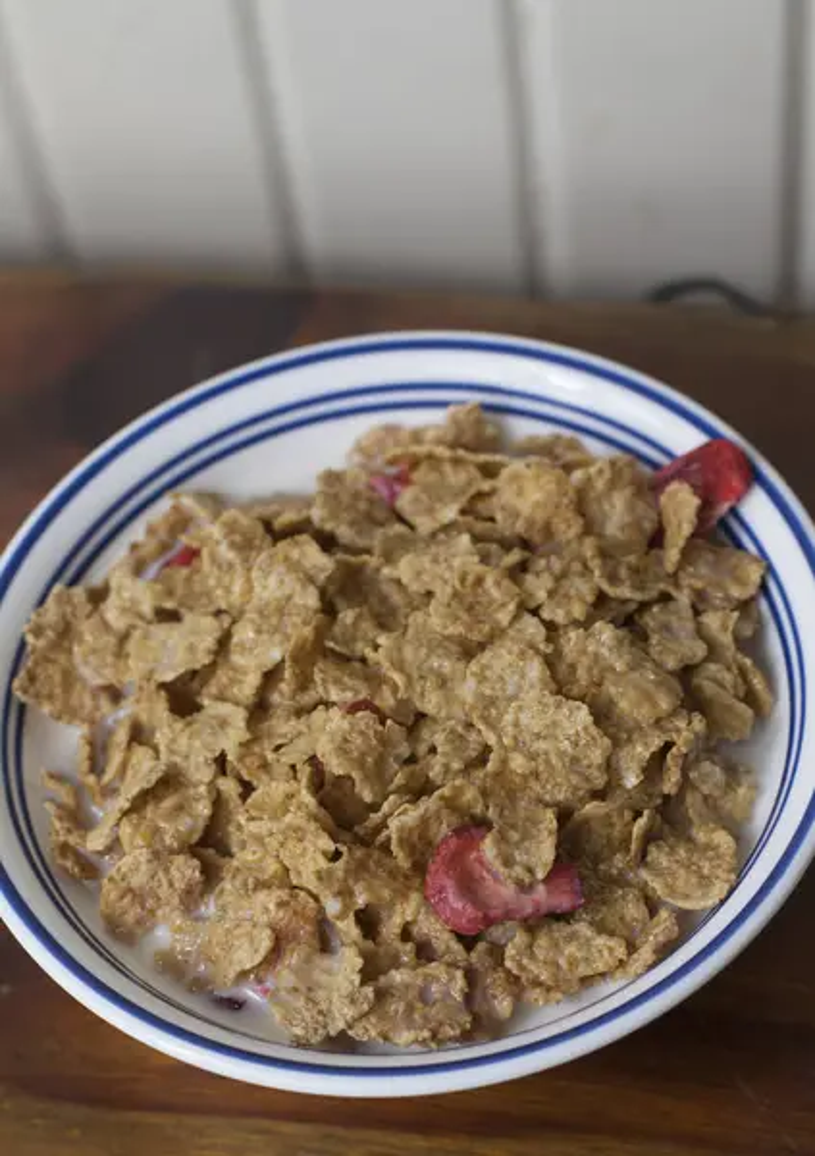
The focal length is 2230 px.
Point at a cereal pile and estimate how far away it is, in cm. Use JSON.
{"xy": [415, 729], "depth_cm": 42.1}
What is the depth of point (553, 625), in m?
0.426
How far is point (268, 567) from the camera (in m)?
0.439
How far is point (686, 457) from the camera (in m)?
0.441
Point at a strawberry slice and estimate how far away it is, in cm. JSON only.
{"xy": [486, 889], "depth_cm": 39.3}
